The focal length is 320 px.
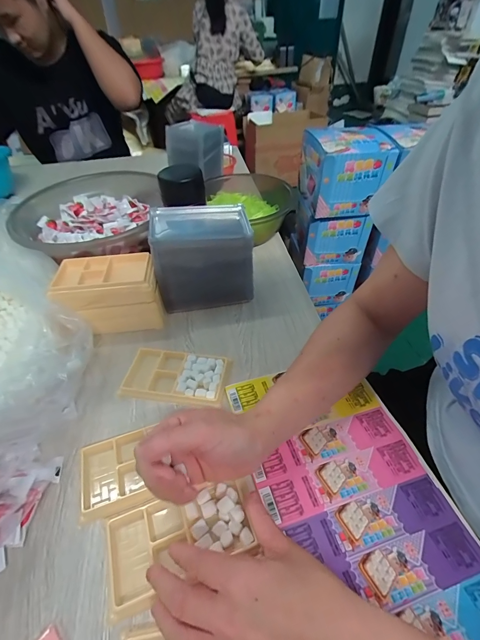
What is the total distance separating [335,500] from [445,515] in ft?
0.329

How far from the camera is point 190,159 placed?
702mm

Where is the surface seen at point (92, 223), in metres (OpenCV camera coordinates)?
(-0.292, -0.190, 0.626)

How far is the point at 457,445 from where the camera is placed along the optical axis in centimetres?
31.8

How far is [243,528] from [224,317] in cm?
29.1

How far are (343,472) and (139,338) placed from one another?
0.328m

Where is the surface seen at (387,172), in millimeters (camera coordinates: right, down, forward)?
(304, -304, 652)

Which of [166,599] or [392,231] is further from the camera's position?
[392,231]

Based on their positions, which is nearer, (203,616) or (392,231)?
(203,616)

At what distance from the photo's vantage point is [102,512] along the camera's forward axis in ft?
1.014

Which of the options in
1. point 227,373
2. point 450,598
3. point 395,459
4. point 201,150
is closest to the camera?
point 450,598

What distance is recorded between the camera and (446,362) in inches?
10.55

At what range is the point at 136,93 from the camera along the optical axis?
1.154 m

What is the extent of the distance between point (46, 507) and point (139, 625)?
0.146 meters

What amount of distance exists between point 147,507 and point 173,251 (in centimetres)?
30.2

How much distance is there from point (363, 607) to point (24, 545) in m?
0.298

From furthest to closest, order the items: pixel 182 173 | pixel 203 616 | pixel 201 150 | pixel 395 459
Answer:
pixel 201 150 → pixel 182 173 → pixel 395 459 → pixel 203 616

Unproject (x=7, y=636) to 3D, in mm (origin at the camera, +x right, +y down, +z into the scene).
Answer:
(-187, 255, 255)

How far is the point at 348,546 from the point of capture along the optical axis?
0.281 meters

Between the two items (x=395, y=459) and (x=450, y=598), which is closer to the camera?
(x=450, y=598)

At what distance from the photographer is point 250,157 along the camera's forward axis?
2539mm

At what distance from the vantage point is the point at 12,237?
50.9 centimetres

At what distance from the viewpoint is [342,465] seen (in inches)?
13.02
